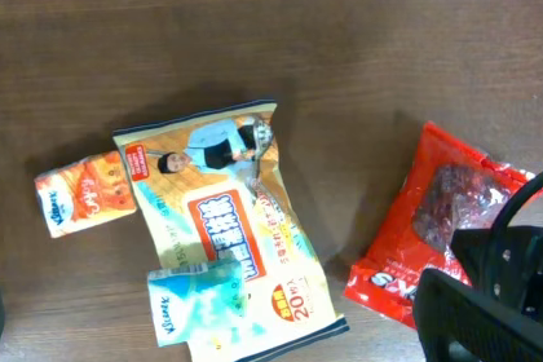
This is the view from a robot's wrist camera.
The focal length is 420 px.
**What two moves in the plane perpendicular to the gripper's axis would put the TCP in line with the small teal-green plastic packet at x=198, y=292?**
0.4 inches to the left; 6.5 inches down

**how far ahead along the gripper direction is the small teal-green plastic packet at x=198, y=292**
6.5 inches

